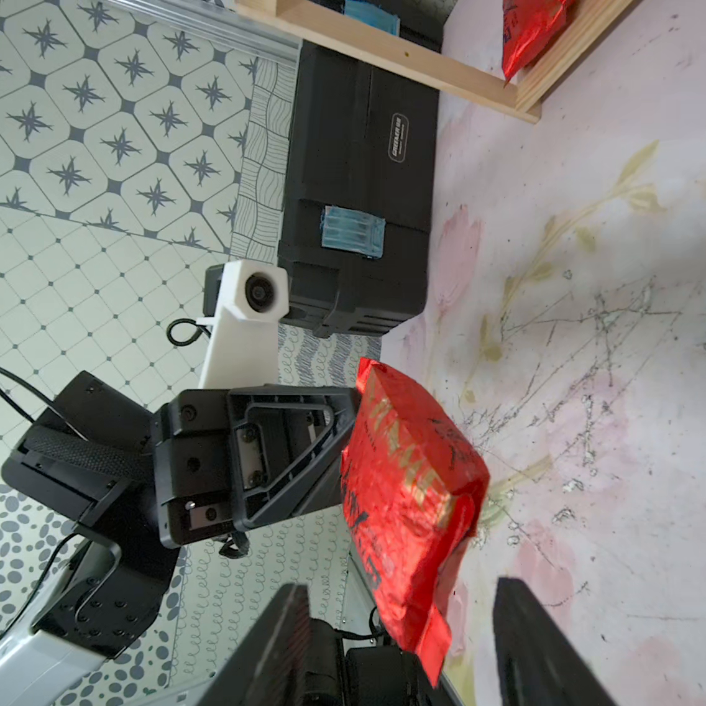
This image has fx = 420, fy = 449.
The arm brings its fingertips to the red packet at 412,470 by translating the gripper 0.4 cm to the right, 0.7 cm up and 3.5 cm forward.
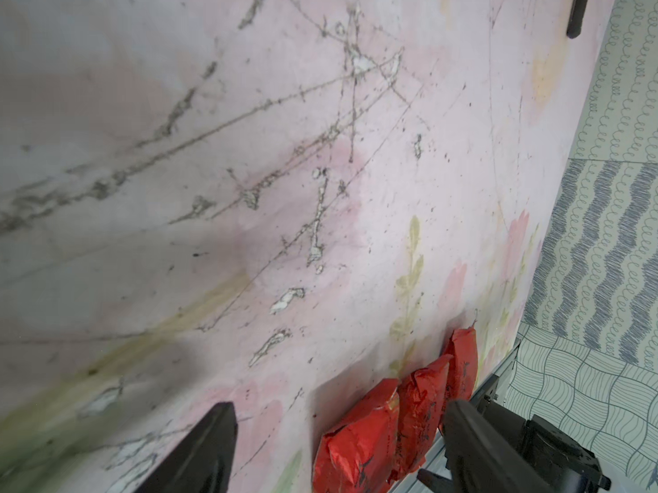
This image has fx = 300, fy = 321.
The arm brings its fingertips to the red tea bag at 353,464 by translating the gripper 0.7 cm to the right, 7.6 cm down and 3.0 cm forward.
